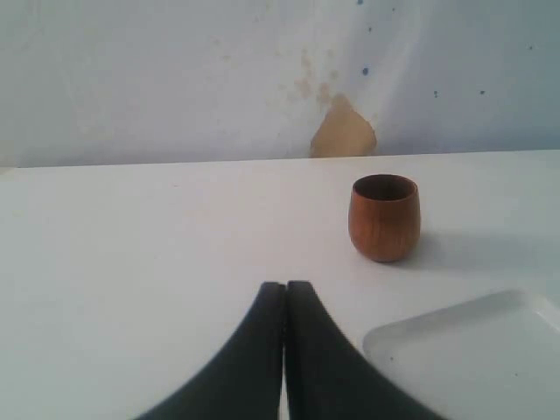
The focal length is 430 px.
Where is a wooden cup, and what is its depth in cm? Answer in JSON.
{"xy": [383, 213], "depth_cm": 41.7}
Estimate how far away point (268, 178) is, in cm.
68.5
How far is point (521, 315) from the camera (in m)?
0.370
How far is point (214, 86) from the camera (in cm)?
73.5
